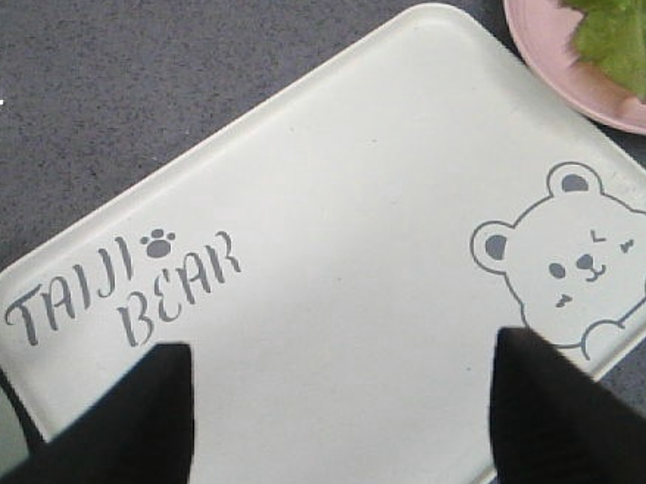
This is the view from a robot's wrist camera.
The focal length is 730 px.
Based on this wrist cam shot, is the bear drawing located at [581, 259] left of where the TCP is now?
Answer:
nope
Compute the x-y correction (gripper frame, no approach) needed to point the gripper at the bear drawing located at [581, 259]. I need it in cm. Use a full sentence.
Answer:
To line the gripper up with the bear drawing located at [581, 259] in its own frame, it should move 15.4 cm right and 12.9 cm down.
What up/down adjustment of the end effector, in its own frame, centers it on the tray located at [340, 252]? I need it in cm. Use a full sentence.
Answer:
The gripper's vertical error to the tray located at [340, 252], expressed in its own frame, is 12.4 cm down.
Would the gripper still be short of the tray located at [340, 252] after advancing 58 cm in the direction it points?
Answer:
nope
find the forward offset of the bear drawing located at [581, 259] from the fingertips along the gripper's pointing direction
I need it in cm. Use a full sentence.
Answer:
For the fingertips to be even with the bear drawing located at [581, 259], the arm must advance 30.0 cm.
